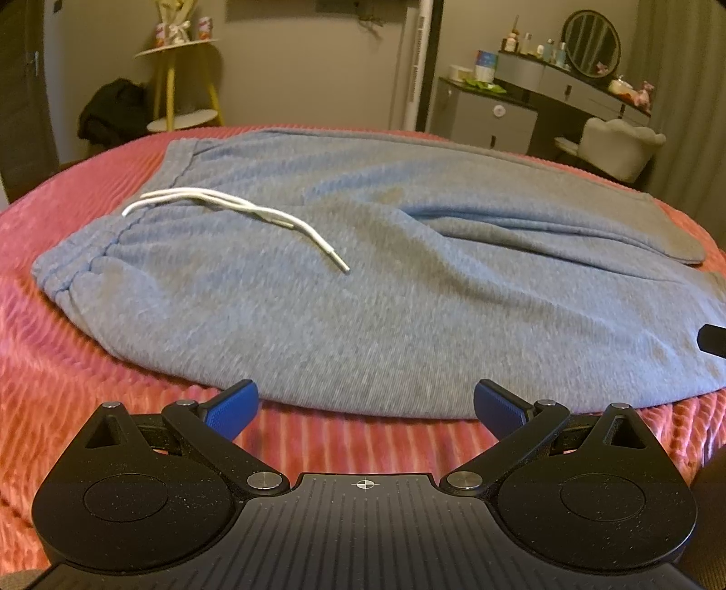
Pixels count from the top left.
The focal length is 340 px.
Which of the two, the spot at (505, 308) or the spot at (344, 442), is further from the camera? Reply in plain English.
The spot at (505, 308) lies farther out.

Does the camera see the spot at (367, 165) at a greater distance than the spot at (252, 435)?
yes

How far off is the spot at (252, 435) from the spot at (402, 460)? Roughly is fine. Reply in plain English.
roughly 4 in

Can you tell if the spot at (434, 463) is more than 10 in away from the camera?
no

What's the distance from my viewpoint to the spot at (245, 110)? Roughly is fine. Reply in plain English.
Estimated at 63 in.

Based on this photo, what's the distance between the spot at (434, 463) and the spot at (245, 110)? Roughly is fine. Reply in plain English.
It comes to 78 in.

the camera and the spot at (402, 460) more than 11 in apart?
no

